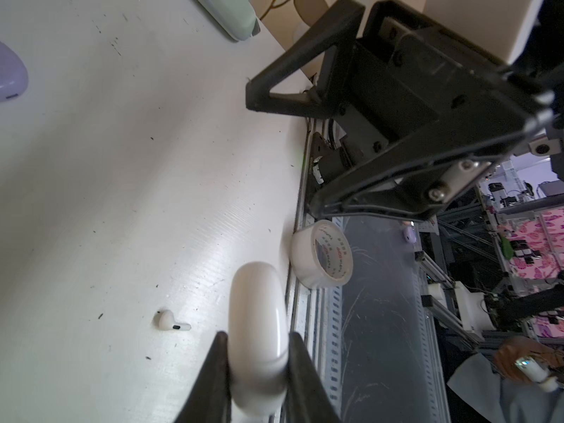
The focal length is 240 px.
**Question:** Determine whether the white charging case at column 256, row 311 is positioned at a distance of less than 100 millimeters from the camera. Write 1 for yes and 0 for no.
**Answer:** 1

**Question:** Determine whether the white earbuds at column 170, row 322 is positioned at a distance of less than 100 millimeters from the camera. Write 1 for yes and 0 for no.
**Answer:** 0

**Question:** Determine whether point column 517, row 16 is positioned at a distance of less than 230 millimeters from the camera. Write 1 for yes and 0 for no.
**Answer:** 1

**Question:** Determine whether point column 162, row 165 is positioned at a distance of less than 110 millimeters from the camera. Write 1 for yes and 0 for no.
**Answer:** 0

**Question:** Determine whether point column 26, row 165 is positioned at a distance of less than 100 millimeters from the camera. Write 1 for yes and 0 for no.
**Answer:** 0

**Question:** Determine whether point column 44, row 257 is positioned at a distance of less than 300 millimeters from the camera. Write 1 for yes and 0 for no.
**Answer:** 1

